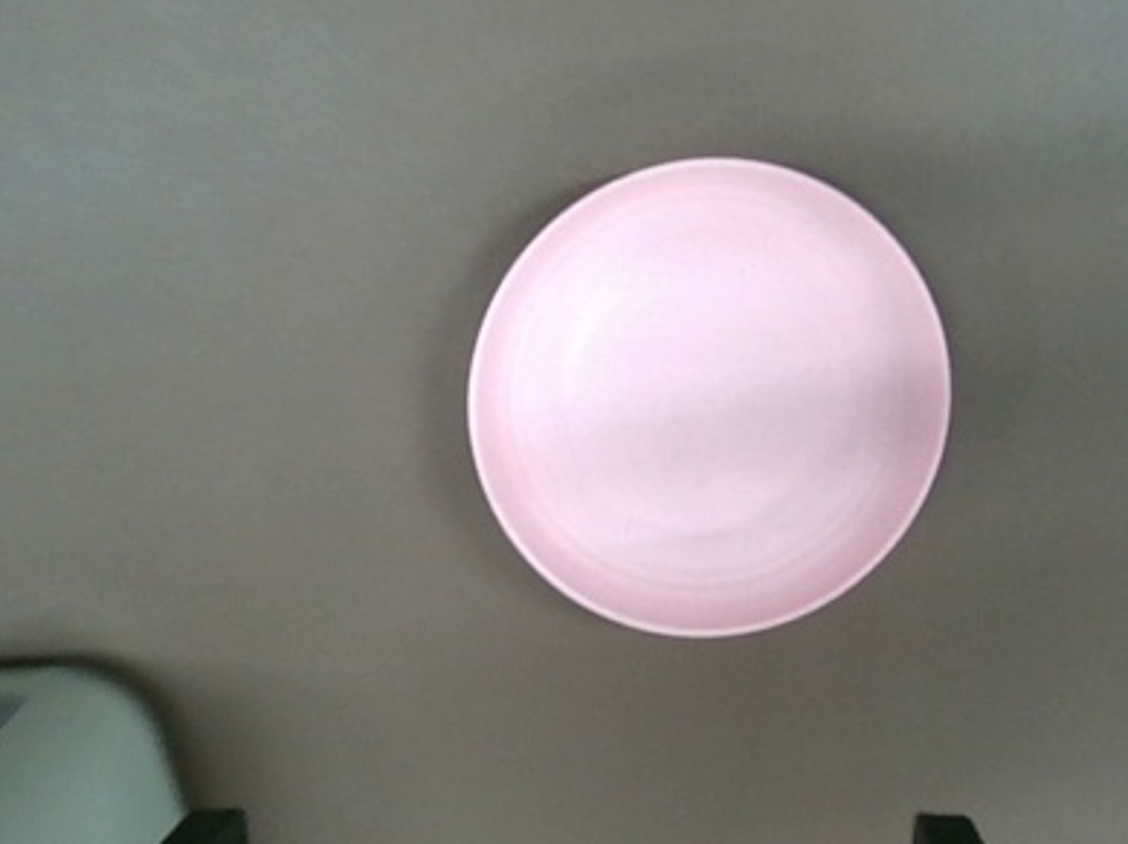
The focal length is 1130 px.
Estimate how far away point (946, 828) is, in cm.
14.3
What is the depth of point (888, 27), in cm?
45.9
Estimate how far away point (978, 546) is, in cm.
52.4
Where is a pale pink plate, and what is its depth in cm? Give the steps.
Location: (708, 395)
Edge pixels: (468, 398), (949, 398)
Size in the image = 949 - 468 = 481 px
Actual size: about 20.2 cm
Distance from the camera = focal length * actual size / size in the image = 1130 * 20.2 / 481 = 47.5 cm
